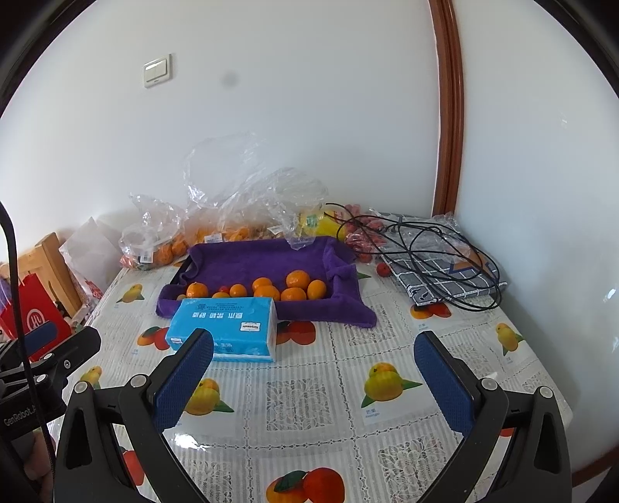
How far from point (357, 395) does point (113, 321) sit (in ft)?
1.624

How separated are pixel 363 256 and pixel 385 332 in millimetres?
196

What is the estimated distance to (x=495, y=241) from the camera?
1.547 ft

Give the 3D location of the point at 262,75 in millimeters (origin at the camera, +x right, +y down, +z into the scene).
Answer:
(-129, -469, 448)

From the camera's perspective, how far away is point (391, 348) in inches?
12.70

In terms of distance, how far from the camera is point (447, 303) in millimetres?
386

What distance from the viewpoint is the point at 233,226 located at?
21.13 inches

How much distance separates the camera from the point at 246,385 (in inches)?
11.06

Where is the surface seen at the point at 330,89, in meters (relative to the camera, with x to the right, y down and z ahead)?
(0.041, -0.443, 0.486)

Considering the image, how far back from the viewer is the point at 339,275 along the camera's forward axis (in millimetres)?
416

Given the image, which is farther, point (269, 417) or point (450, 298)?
point (450, 298)

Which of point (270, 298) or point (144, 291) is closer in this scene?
point (270, 298)

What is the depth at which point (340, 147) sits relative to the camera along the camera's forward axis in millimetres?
578

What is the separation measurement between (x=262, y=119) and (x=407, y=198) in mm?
476

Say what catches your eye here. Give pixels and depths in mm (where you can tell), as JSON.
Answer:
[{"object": "blue tissue pack", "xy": [228, 329], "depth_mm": 292}, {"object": "black cable", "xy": [445, 267]}, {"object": "purple towel", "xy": [263, 257], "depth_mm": 530}, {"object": "small red fruit", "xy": [383, 269], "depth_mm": 459}]

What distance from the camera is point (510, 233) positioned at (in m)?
0.410

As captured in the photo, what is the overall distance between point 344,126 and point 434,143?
280 millimetres

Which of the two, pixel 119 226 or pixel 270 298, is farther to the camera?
pixel 119 226
